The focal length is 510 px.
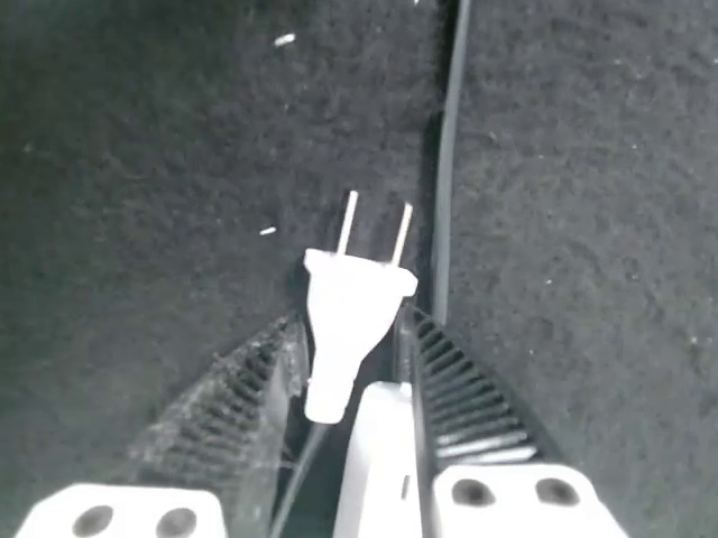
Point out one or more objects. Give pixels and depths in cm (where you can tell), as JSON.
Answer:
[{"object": "thin black cord", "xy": [449, 147]}, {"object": "small white two-prong plug", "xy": [350, 296], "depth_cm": 11.1}]

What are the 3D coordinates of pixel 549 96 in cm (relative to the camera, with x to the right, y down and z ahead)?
(4.5, -3.8, 11.7)

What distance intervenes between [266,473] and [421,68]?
8.7 centimetres

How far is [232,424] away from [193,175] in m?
0.050

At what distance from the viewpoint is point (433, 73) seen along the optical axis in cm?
11.1

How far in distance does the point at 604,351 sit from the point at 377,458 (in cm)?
7.0

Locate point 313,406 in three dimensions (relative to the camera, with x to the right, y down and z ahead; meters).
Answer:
(-0.009, 0.033, 0.116)

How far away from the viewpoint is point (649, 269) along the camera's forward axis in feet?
0.441

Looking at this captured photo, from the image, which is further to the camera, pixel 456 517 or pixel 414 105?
pixel 414 105

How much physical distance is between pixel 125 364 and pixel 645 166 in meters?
0.132

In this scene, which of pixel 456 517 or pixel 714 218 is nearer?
pixel 456 517

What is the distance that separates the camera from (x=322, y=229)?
0.114 m

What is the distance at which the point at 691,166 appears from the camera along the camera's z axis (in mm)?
129

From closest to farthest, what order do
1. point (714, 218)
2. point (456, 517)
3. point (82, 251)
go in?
point (456, 517), point (82, 251), point (714, 218)

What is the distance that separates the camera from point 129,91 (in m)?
0.100

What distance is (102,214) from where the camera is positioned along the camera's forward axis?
10.4 cm

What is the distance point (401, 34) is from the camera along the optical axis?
10.7 cm

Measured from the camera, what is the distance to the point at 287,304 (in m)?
0.116
